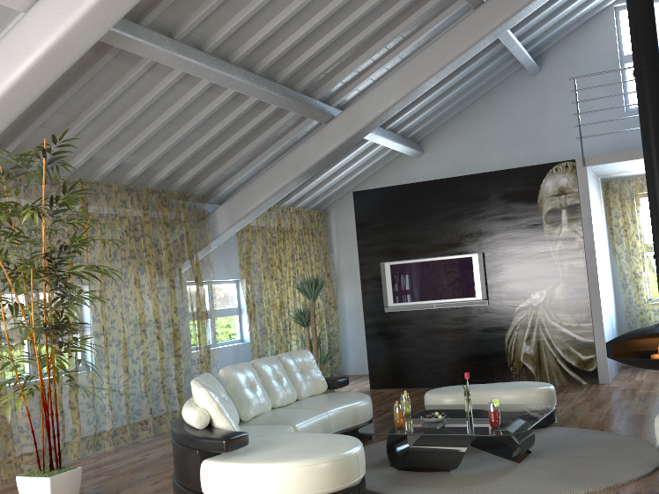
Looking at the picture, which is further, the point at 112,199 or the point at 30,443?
the point at 112,199

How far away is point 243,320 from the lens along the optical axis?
11.5m

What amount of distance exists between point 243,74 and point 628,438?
4.42 meters

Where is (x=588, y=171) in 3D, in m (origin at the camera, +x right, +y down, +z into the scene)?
(3.01, -0.88, 9.18)

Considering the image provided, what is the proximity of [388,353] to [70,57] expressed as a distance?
6268mm

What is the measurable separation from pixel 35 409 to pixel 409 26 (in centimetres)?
640

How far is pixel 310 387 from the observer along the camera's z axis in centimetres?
691

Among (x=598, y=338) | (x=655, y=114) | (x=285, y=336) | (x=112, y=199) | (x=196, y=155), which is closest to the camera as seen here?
(x=655, y=114)

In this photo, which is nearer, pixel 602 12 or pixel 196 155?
pixel 196 155

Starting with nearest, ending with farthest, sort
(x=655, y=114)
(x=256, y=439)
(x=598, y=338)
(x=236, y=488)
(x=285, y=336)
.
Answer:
(x=236, y=488) < (x=256, y=439) < (x=655, y=114) < (x=598, y=338) < (x=285, y=336)

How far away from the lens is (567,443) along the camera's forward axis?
5.92 metres

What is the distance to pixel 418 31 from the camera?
27.9 ft

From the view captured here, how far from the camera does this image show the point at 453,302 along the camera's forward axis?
9.70 m

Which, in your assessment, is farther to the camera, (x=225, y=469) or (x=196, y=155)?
(x=196, y=155)

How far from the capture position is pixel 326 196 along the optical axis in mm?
11827

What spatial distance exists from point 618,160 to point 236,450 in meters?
6.10

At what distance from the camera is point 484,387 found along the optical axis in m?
6.82

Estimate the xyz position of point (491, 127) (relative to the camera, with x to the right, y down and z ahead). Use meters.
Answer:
(2.32, -1.72, 11.28)

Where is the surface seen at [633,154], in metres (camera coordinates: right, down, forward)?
(3.43, -1.04, 8.89)

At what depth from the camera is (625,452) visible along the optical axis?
5484 millimetres

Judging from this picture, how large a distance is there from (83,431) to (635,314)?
1016 cm

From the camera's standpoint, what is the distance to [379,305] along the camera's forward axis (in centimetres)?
1016

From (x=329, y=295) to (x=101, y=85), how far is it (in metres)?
19.1
